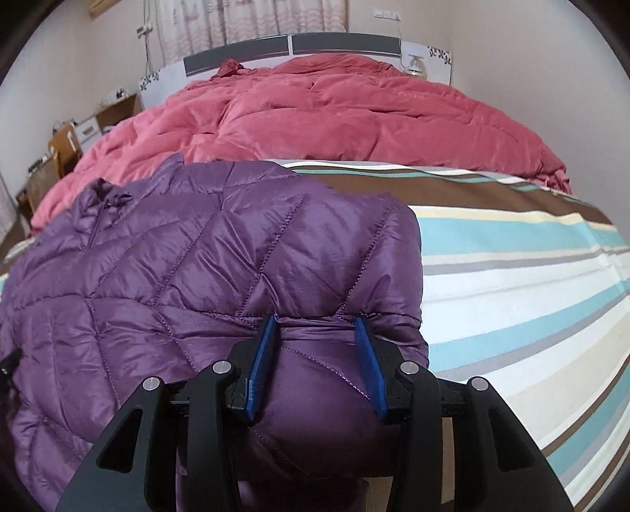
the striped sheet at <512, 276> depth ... 151 millimeters
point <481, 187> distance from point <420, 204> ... 111 millimeters
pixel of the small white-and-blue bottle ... not in view
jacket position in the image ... <189, 268>
